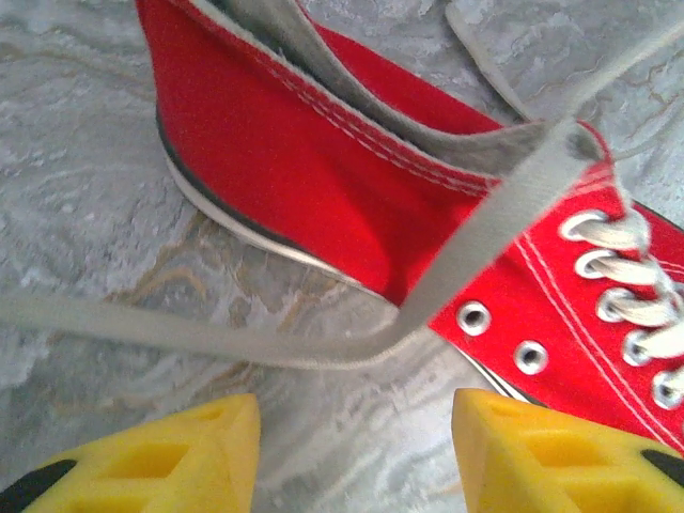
- If the camera focused exactly on the marble at (98, 224), would the shoe at (507, 239) be blurred because it lies in front of the focus or behind the focus?
- In front of the focus
- Approaching the marble at (98, 224) to sweep it apart from the shoe at (507, 239): come at it from the left or right, in camera terms?
- Right
- Judging sizes from this photo as if everything were the same distance away, would you overestimate or underestimate the size of the shoe at (507, 239) relative to the marble at (98, 224)?
- Overestimate
- With the gripper at the image centre, which of its sides is less likely to bump the shoe at (507, 239), right or left?
- Left
